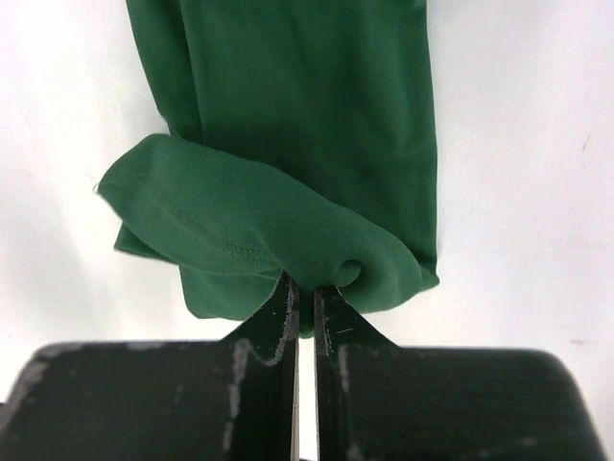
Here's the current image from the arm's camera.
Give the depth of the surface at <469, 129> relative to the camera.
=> 202 mm
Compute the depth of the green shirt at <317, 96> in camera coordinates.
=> 193 mm
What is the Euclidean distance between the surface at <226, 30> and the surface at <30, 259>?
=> 253 mm
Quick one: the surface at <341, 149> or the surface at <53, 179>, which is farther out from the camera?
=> The surface at <53, 179>
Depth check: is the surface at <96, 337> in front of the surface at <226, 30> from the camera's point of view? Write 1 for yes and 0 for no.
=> 0
